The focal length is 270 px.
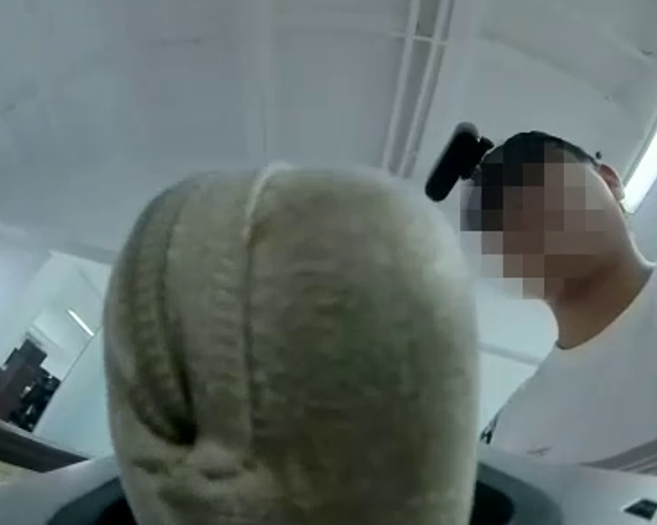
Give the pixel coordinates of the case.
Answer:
[294, 427]

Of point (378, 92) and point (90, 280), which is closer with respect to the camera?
point (378, 92)

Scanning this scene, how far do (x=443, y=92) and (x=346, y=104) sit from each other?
753 millimetres

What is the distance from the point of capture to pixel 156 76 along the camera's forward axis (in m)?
2.079

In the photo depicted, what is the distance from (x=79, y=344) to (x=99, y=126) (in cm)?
268.1

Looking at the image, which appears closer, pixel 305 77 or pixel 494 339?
pixel 494 339

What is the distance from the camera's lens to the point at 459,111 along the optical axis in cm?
185.5

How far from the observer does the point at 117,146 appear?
8.618ft

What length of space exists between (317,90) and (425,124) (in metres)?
0.888

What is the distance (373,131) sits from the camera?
222.2 cm

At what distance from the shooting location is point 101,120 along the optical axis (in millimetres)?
2404

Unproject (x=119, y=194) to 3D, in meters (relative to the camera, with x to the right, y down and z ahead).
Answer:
(-1.996, -0.729, 2.211)

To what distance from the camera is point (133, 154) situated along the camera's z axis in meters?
2.684

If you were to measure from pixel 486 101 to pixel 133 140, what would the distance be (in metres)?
3.408

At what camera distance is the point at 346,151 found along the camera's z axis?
238.5 centimetres

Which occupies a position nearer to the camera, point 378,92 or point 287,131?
point 378,92

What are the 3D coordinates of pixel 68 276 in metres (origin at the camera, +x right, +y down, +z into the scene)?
(-2.815, 0.047, 2.235)

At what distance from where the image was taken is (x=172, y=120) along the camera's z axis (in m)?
2.386
